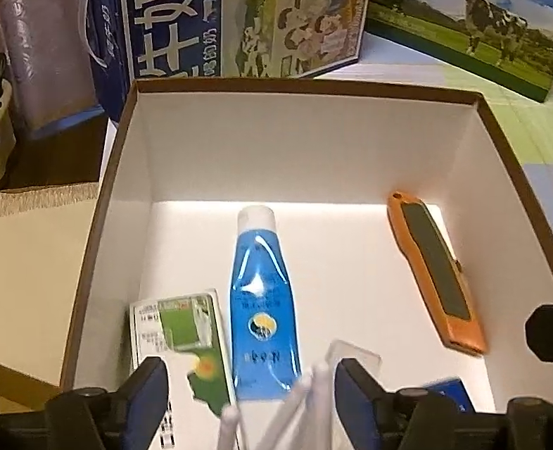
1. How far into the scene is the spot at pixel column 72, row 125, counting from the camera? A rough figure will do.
approx. 64 inches
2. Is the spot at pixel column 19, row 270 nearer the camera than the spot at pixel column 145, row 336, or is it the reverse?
the spot at pixel column 145, row 336
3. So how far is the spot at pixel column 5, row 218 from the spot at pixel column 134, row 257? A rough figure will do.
approx. 21 inches
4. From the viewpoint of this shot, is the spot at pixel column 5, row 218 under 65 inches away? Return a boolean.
true
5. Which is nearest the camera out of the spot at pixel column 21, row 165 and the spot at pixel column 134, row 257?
the spot at pixel column 134, row 257
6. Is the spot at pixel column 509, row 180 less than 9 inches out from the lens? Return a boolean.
false
